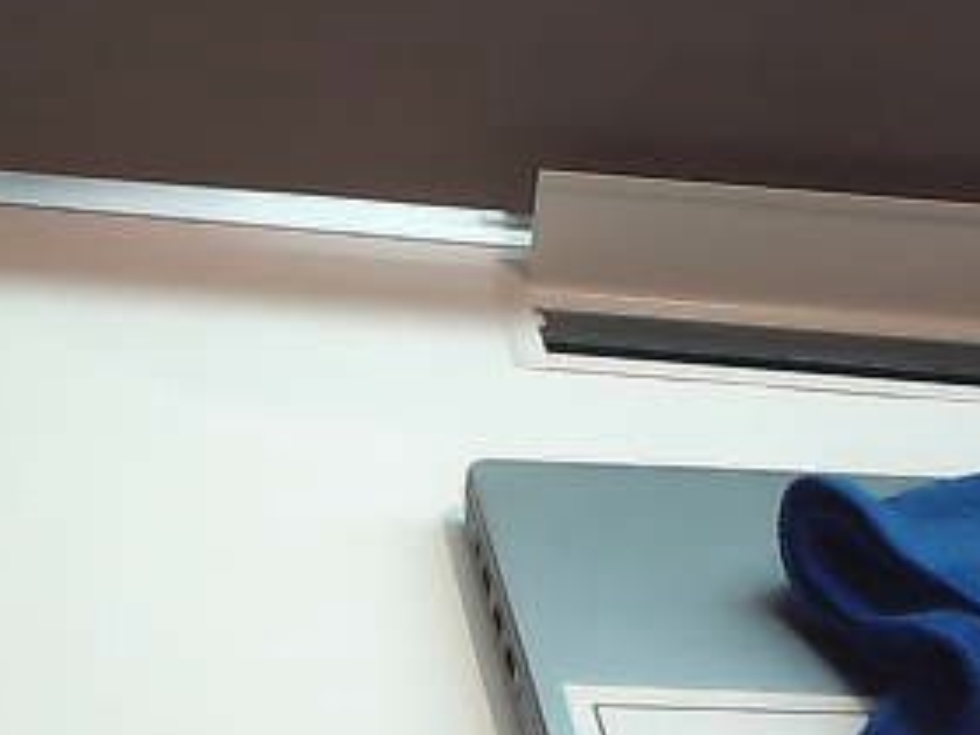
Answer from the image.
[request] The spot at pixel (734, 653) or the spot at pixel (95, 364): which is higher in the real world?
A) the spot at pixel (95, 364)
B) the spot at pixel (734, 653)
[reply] B
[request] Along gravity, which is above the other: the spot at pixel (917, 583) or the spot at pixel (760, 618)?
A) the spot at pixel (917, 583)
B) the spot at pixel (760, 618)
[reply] A
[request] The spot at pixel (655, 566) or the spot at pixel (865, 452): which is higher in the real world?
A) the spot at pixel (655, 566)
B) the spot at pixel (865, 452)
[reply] A
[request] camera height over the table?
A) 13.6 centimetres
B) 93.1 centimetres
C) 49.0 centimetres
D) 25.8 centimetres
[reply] D
